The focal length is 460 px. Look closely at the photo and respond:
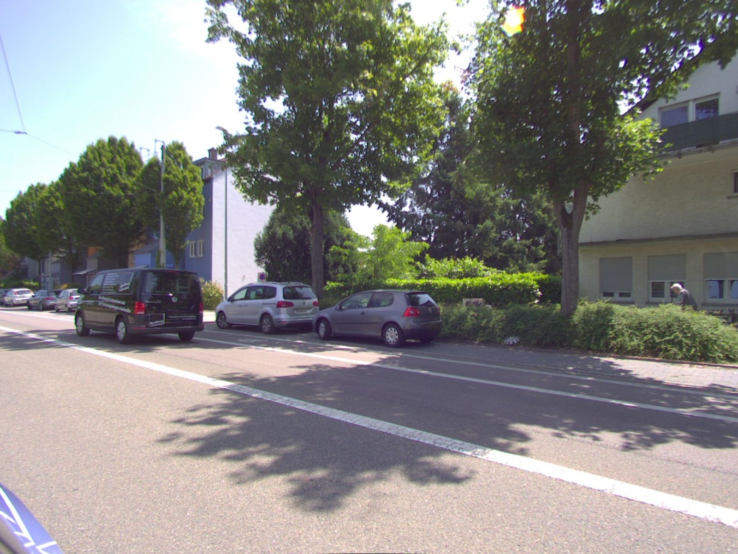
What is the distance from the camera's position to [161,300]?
412 inches

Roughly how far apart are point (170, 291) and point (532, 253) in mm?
37080

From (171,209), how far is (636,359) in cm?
3001

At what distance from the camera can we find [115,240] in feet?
121

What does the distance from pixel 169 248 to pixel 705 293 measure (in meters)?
30.3

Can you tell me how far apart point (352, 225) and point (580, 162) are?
15876 mm

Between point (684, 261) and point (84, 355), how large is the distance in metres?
18.7

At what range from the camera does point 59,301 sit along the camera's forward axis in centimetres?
3093

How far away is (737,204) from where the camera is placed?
1527cm

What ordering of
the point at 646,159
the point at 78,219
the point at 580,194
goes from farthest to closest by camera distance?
1. the point at 78,219
2. the point at 580,194
3. the point at 646,159

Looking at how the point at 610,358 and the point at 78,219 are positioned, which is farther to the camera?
the point at 78,219

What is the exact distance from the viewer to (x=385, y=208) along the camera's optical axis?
35010 millimetres

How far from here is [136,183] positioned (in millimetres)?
37568

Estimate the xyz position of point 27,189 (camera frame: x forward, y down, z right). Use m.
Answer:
(52.19, -9.53, -38.40)

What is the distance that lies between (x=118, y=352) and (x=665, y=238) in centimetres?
1698

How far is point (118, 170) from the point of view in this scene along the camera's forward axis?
37.0 m

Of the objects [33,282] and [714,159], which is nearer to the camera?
[714,159]

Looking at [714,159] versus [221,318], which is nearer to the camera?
[221,318]

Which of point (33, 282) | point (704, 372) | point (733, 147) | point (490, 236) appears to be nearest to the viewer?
point (704, 372)

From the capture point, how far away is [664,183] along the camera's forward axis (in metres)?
16.9

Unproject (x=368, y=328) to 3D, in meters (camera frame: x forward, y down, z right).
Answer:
(12.40, 1.36, 0.00)

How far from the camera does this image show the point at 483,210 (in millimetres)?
34986

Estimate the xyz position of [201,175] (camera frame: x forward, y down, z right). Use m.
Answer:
(35.24, -7.53, -12.79)
